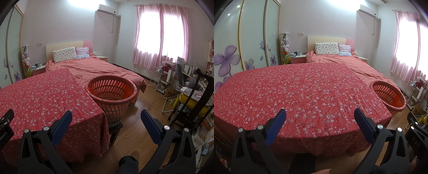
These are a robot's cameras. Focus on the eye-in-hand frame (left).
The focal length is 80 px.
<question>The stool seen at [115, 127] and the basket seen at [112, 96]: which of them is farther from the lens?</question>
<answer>the basket</answer>
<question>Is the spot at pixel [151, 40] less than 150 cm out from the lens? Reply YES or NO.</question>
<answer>NO</answer>
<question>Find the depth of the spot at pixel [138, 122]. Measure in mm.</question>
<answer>1025 mm</answer>
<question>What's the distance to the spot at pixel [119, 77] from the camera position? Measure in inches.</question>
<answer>20 in</answer>
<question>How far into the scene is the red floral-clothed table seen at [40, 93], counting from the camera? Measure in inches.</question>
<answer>11 in</answer>
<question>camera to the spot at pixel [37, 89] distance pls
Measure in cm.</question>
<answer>31 cm</answer>
